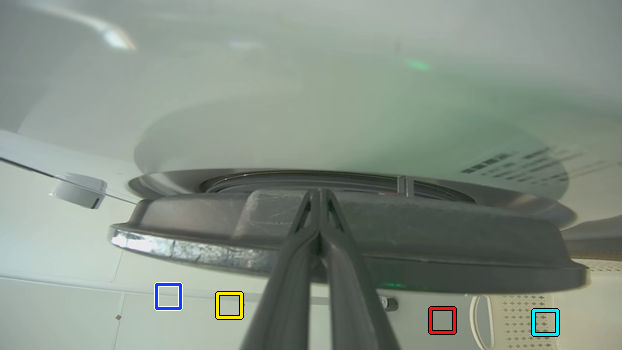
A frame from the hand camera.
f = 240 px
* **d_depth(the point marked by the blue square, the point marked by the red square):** 42.8 centimetres.
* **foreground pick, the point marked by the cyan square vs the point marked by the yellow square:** The point marked by the cyan square.
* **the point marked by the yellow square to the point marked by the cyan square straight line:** 114.2 centimetres.
